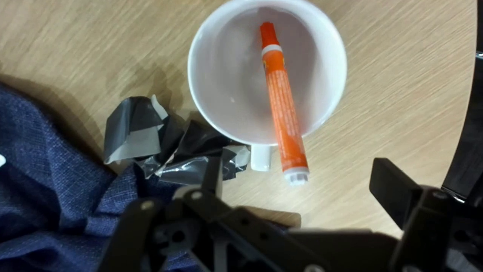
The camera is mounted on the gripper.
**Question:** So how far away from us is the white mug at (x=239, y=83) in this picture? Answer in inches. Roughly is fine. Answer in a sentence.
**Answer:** The camera sees the white mug at (x=239, y=83) at a depth of 8 inches.

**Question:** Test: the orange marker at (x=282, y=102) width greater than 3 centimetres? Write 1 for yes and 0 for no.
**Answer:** 0

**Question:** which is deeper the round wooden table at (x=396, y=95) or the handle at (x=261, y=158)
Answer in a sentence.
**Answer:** Of the pair the round wooden table at (x=396, y=95) and the handle at (x=261, y=158), the one farther out is the round wooden table.

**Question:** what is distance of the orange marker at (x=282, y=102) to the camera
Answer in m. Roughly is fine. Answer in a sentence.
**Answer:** In camera coordinates, the orange marker at (x=282, y=102) has a depth of 0.16 metres.

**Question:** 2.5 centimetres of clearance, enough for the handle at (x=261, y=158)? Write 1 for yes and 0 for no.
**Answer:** 1

